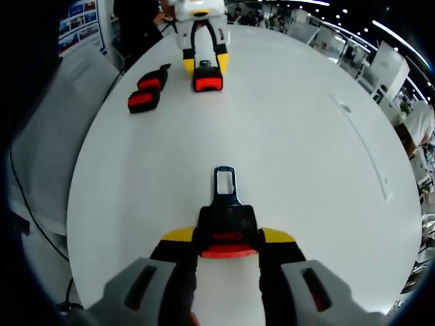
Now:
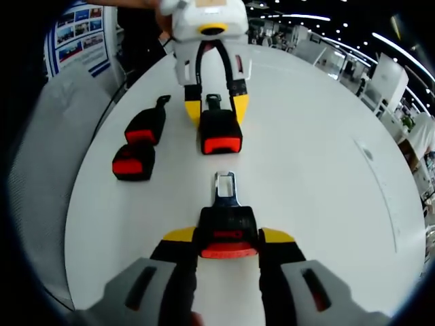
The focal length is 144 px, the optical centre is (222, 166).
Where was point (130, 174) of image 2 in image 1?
[141, 105]
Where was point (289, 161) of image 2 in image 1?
[262, 97]
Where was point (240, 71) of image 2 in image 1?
[222, 39]
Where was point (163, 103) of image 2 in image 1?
[165, 68]
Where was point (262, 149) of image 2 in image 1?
[240, 90]
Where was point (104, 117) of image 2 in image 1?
[114, 83]
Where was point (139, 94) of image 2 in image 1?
[144, 65]
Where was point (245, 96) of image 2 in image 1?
[226, 54]
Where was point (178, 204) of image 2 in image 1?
[175, 119]
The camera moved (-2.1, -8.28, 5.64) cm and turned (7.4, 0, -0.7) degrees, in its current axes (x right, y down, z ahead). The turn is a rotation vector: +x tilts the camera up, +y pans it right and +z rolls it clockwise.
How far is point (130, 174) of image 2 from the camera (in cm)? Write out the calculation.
Match in image 1: (141, 105)
Lens distortion: too large to triangulate
Estimated depth ≈ 14.1 cm
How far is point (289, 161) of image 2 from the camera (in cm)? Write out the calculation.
Match in image 1: (262, 97)
Lens distortion: too large to triangulate
Estimated depth ≈ 18.3 cm
